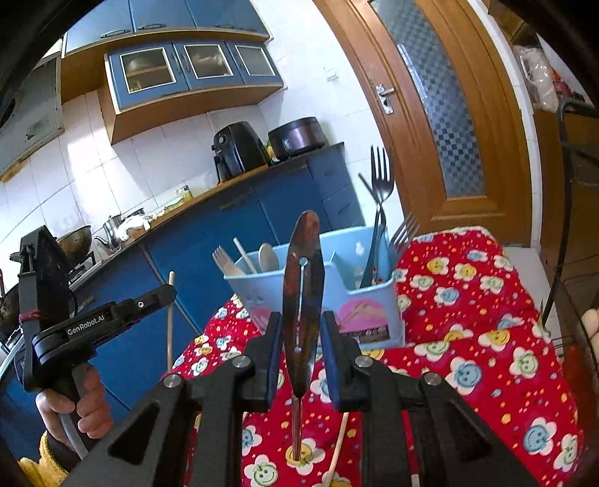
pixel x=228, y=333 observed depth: 40.9 centimetres
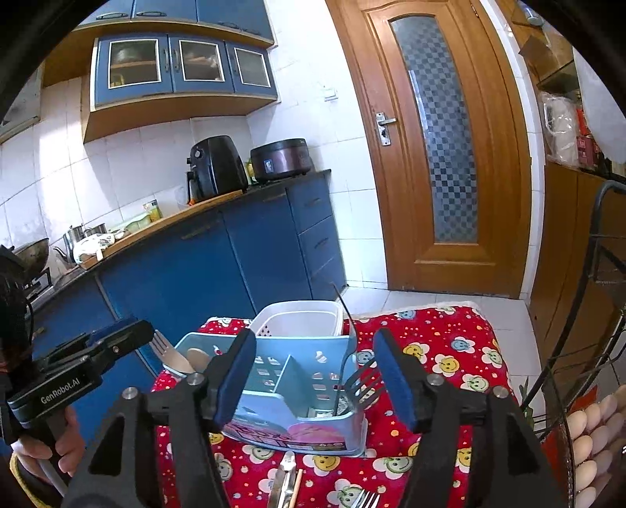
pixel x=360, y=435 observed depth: 20.0 centimetres
